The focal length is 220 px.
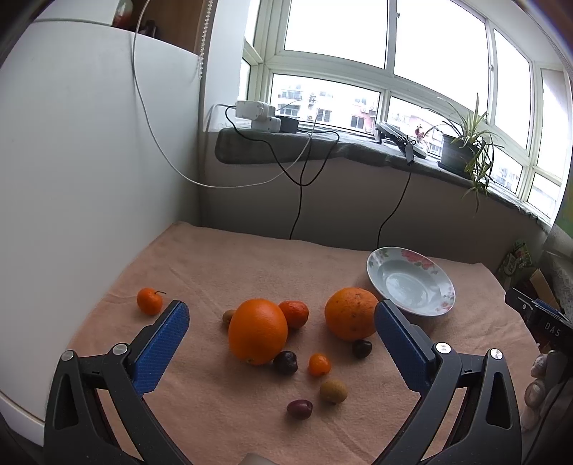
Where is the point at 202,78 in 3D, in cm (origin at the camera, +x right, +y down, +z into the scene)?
(-19.5, -38.7, 40.4)

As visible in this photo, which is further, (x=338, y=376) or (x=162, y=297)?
(x=162, y=297)

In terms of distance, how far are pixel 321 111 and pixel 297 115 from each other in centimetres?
13.9

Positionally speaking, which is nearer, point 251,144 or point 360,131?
point 251,144

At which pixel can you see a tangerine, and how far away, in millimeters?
[294,314], 253 millimeters

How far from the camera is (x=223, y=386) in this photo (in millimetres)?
186

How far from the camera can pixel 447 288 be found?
0.308 metres

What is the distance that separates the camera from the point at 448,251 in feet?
1.901

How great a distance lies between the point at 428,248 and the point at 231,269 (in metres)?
0.585

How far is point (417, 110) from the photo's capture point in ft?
3.251

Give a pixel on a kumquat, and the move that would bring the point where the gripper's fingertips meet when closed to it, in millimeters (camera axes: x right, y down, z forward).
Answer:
(319, 364), offset (39, 99, 73)

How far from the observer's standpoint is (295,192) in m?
0.528

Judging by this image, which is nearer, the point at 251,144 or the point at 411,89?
the point at 251,144

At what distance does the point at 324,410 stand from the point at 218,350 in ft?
0.449

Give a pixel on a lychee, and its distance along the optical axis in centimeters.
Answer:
(333, 391), 17.3 centimeters

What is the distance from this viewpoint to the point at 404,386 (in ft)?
0.615

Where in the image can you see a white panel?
(72, 179)

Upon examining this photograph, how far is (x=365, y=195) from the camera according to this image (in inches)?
20.35

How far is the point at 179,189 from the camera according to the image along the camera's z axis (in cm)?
45.3

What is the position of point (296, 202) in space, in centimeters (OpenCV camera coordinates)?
(3.5, -8.8, 54.0)

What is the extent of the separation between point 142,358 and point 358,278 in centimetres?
35.4

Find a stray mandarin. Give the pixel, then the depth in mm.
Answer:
[149,300], 241 mm
